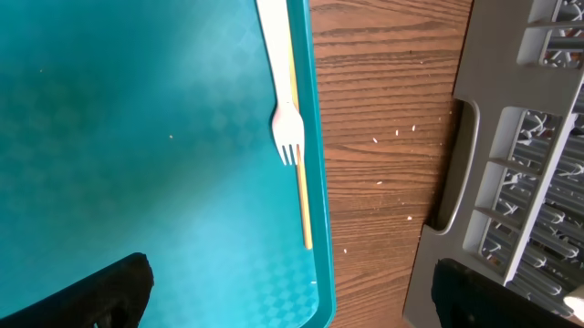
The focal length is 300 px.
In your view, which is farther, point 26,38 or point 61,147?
point 61,147

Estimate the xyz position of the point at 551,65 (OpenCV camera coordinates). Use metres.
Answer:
(0.199, -0.077, 0.226)

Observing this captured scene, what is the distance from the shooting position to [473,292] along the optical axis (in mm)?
76

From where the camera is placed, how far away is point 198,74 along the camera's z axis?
0.217 metres

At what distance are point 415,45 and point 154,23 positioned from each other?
218 mm

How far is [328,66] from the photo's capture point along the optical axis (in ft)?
0.820

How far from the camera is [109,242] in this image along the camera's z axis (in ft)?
0.783

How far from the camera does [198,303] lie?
289 mm

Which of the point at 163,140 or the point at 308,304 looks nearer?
the point at 163,140

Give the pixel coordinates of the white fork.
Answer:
[287,132]

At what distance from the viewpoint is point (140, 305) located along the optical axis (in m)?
0.090

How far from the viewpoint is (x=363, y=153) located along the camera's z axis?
0.294 meters

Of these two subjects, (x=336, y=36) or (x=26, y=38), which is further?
(x=336, y=36)

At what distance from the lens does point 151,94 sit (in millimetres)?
212

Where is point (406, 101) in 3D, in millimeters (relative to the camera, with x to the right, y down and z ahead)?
(111, -62, 289)

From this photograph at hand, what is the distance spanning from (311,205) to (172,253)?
0.132m

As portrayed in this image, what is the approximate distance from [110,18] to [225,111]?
9.4 centimetres

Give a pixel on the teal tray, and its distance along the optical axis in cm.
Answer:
(137,137), 21.9 cm

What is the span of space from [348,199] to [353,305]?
15.5cm
